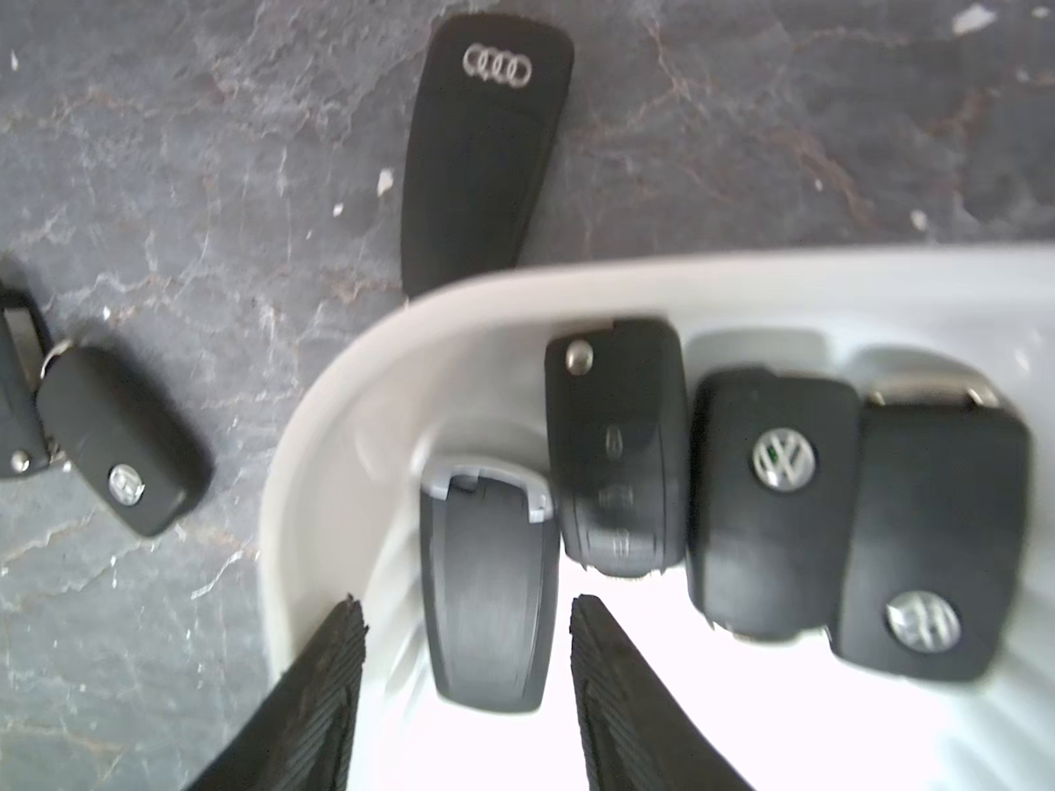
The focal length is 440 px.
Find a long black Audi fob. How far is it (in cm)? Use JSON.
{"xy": [484, 171], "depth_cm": 10.5}
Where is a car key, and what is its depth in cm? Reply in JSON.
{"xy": [484, 590], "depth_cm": 12.2}
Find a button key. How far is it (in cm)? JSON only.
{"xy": [614, 446], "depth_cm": 10.8}
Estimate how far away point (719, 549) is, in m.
0.108
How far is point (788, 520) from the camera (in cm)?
10.2
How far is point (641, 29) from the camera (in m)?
0.108
